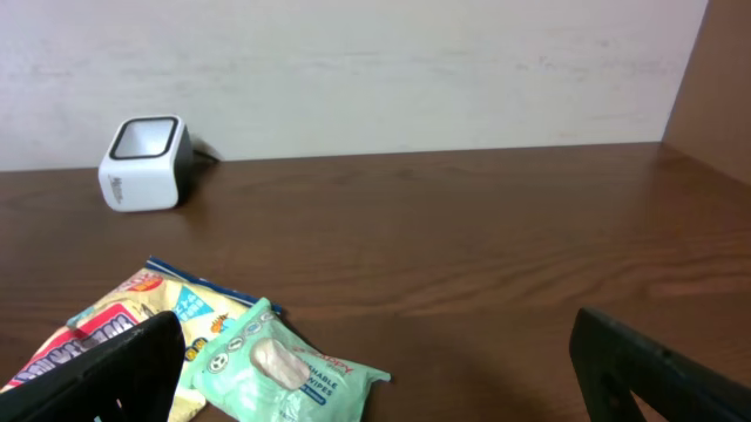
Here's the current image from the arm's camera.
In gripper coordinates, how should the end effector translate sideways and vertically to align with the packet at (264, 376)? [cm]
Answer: Left by 6.6cm and down by 11.6cm
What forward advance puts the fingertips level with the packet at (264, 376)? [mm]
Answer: 94mm
